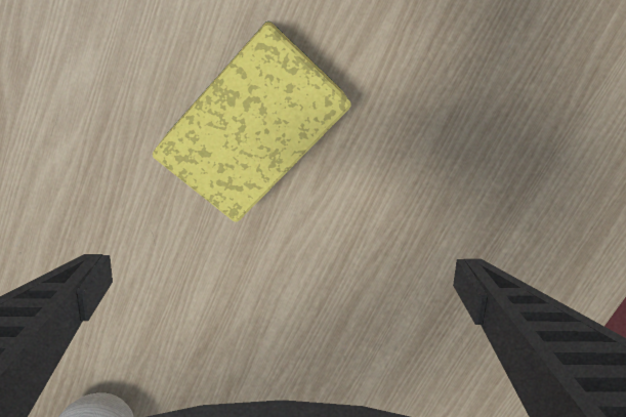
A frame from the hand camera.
Robot, how far are your fingertips from the ball at (90, 415)? No need to be exact. about 11in
how far till the fingertips are even with the sponge at (252, 123)
No need to be exact. about 6in
sideways and vertical correction to aim the gripper at the point at (106, 384)? No need to be exact. 5in left, 8in down
Lateral offset, tool tip to the point at (378, 371)? No need to be exact. 3in right
Is the gripper's aim off the sponge at (252, 123) by no more than 2in? yes
What's the along-axis gap between the gripper tips and the point at (106, 384)? No need to be exact. about 7in
How far above or below the gripper's pointing line is the point at (378, 371) in the wrist camera image? No need to be exact. 8in down
From the tips of the fingers, how far forward along the approach axis is the point at (378, 371)? No need to be exact. about 8in
